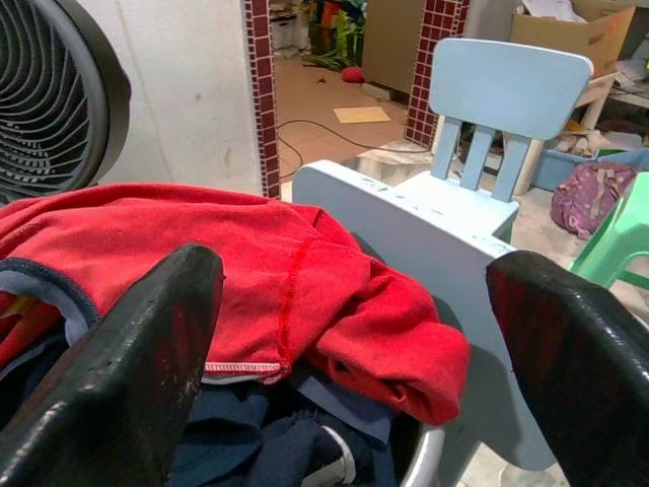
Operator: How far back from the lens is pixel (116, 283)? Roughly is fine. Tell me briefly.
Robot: From the lens, pixel (116, 283) is about 24 centimetres away.
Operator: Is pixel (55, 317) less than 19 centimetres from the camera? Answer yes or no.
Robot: No.
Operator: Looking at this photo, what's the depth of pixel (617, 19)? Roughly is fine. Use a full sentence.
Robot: From where the picture was taken, pixel (617, 19) is about 134 centimetres away.
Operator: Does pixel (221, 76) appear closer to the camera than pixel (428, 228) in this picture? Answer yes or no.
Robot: No.
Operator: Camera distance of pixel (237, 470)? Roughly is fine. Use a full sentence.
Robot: Seen from the camera, pixel (237, 470) lies at a depth of 21 centimetres.
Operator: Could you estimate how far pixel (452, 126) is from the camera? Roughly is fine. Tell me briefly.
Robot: Judging by eye, pixel (452, 126) is 106 centimetres from the camera.
